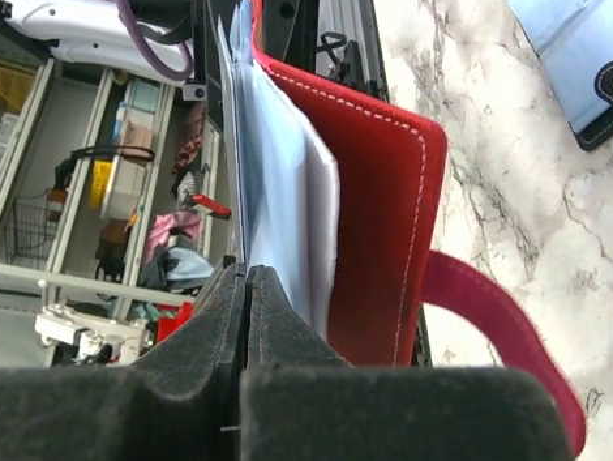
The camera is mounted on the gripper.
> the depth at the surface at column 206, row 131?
2922mm.
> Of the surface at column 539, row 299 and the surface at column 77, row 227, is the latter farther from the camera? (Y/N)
Y.
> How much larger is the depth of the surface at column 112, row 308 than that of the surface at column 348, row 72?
1690mm.
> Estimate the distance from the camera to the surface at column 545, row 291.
309mm.
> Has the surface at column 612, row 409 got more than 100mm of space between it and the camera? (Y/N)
Y.
